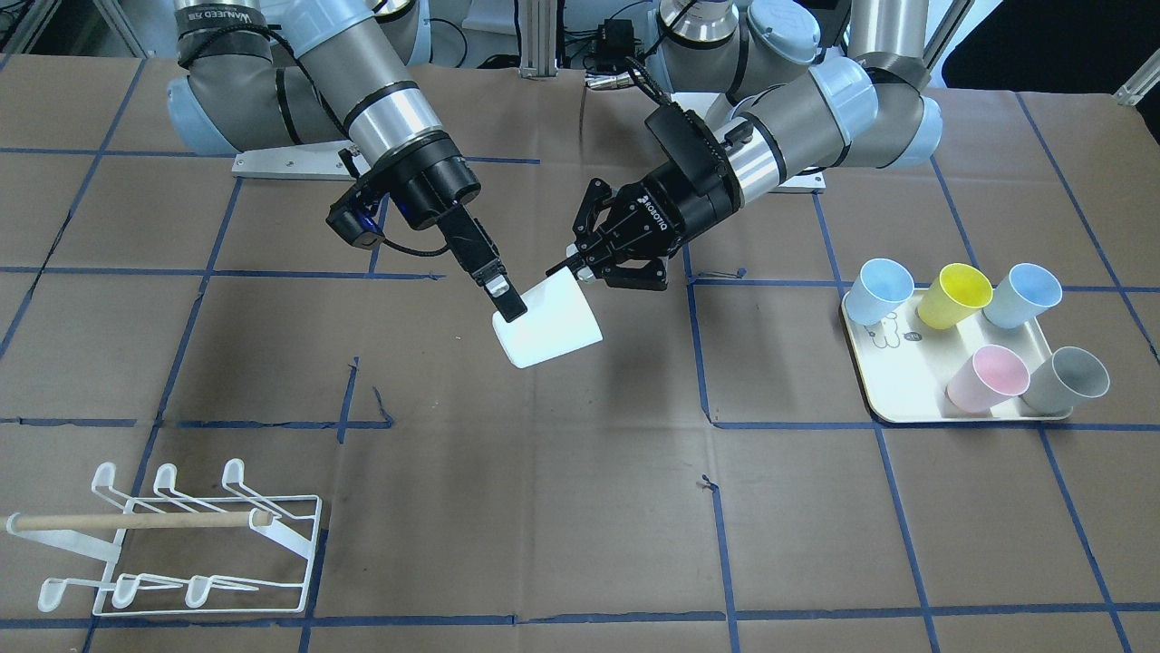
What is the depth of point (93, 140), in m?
1.069
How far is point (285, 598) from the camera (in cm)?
73.2
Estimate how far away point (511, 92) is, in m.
1.167
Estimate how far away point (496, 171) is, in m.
1.079
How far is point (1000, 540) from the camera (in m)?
0.805
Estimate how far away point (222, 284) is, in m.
0.942
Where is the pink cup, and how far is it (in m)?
(993, 374), 0.881 m
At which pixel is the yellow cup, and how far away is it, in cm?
(957, 292), 94.0 cm
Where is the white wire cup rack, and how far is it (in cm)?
(137, 544), 74.9 cm
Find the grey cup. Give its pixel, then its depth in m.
(1070, 375), 0.883 m
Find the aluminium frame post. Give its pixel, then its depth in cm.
(539, 19), 109.4 cm
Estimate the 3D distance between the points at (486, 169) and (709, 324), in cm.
46.3
